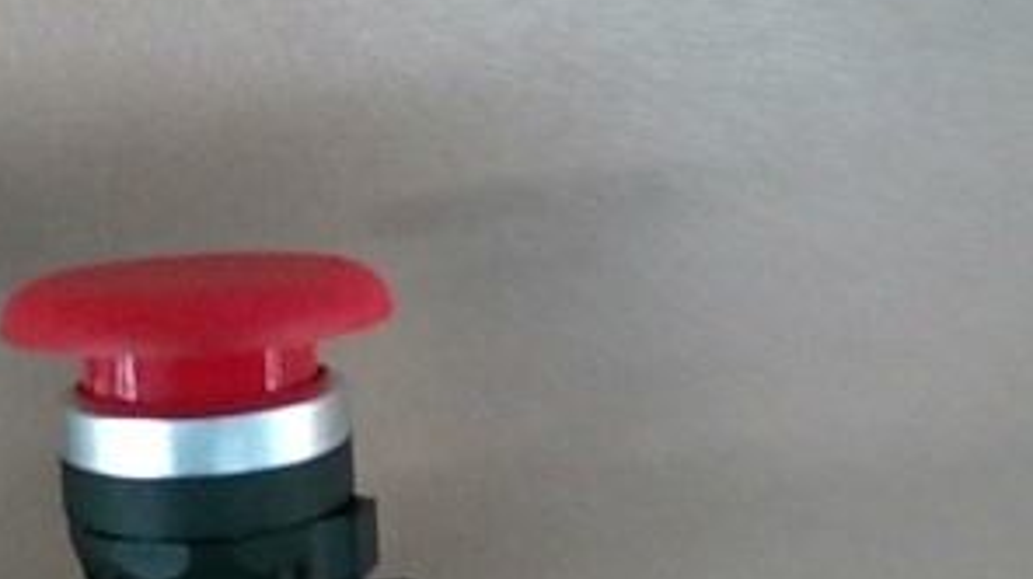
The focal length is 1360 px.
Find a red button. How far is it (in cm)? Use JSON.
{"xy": [172, 333], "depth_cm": 13.5}
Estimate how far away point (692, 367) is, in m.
0.190
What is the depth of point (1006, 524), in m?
0.191
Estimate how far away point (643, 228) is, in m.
0.187
